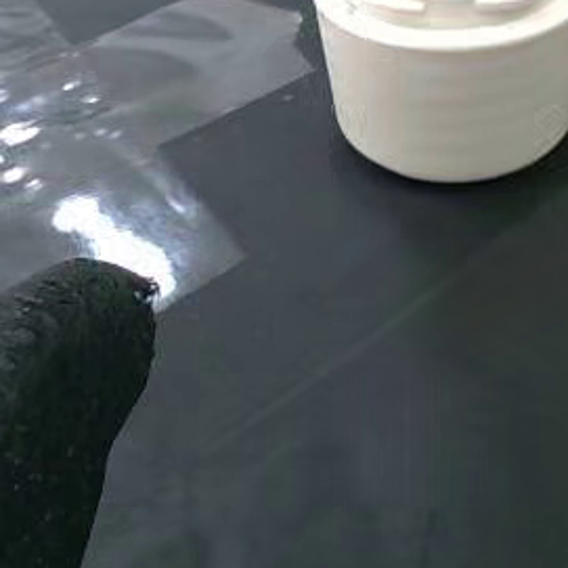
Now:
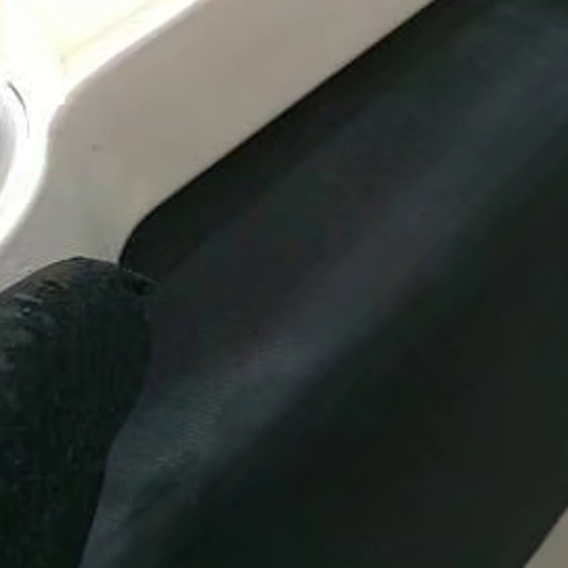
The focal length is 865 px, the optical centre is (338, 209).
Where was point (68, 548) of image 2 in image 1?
on the gripper
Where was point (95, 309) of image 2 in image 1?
on the gripper
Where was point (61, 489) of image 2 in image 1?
on the gripper
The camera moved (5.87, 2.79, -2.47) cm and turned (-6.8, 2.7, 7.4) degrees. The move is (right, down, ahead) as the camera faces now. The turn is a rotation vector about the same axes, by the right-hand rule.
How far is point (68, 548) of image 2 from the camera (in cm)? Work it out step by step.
Match in image 1: it moves with the camera, so can't triangulate
Depth by eye ~ 7.8 cm
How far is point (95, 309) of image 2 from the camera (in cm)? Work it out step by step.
Match in image 1: it moves with the camera, so can't triangulate
Depth by eye ~ 9.0 cm
